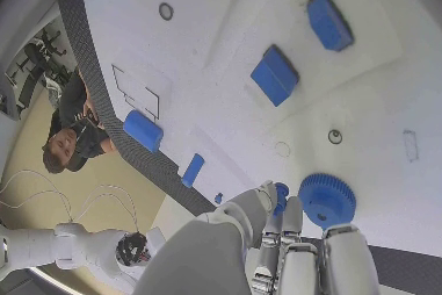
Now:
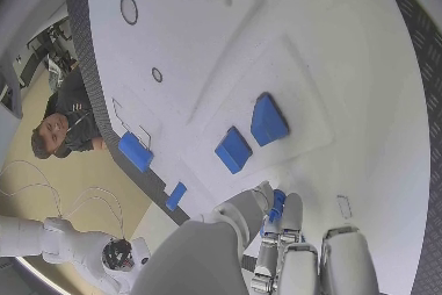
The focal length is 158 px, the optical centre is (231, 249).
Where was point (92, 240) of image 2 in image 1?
[104, 239]
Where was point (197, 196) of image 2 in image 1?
[217, 168]
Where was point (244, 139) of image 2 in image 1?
[288, 61]
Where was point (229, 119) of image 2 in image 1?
[266, 37]
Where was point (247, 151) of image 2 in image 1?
[293, 76]
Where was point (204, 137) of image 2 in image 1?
[229, 77]
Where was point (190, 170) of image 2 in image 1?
[209, 133]
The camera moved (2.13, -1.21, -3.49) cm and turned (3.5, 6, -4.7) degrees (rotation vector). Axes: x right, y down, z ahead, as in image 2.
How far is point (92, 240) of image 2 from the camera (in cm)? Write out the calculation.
Same point in image 1: (104, 239)
Lens distortion: too large to triangulate
Estimated depth ≈ 29.9 cm
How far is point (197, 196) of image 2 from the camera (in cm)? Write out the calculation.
Same point in image 1: (217, 168)
Lens distortion: too large to triangulate
Estimated depth ≈ 23.8 cm
